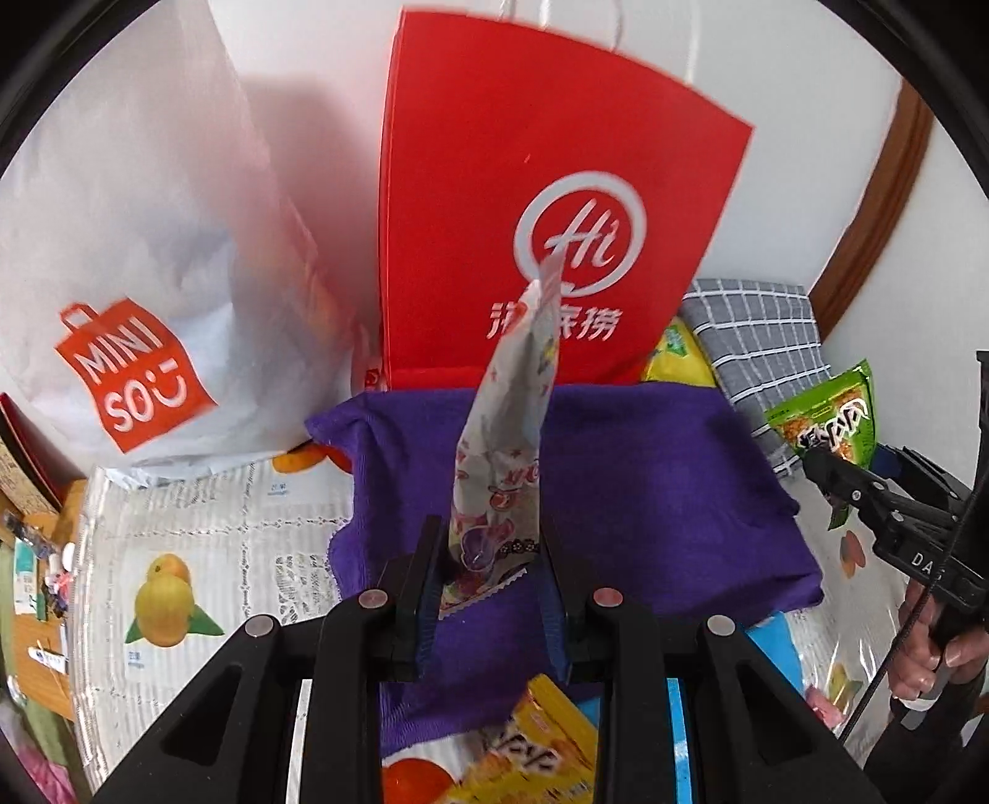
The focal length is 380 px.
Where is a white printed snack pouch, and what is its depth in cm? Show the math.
Pixel: (504, 446)
Opposite edges: (462, 431), (540, 439)
Size in the image = √((540 − 462)² + (439 − 431)²) = 78 px
Actual size ≈ 1.7 cm
Distance = focal length × actual size / size in the image = 380 × 1.7 / 78 = 8.3 cm
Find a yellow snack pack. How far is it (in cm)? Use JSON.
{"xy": [544, 749], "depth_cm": 10.9}
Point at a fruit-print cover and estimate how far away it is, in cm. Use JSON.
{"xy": [198, 557], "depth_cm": 18.5}
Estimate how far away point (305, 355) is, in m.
0.202
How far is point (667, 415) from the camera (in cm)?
31.2
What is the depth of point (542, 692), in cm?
13.9
